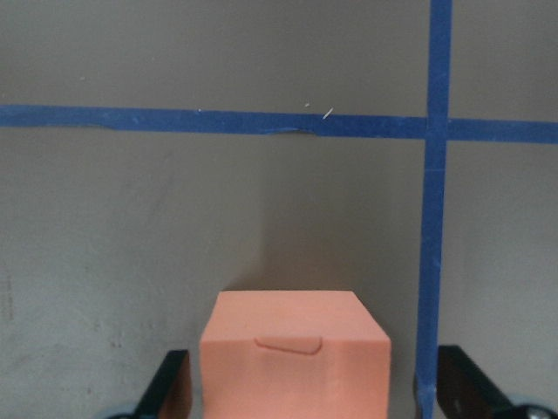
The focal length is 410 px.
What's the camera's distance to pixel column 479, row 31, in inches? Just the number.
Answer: 7.1
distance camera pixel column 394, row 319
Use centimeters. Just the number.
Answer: 18.9
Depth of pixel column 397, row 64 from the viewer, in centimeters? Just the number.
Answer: 18.0
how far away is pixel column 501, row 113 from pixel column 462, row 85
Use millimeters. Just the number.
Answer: 22
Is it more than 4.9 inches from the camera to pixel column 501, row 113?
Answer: yes
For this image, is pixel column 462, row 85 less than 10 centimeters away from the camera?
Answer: no
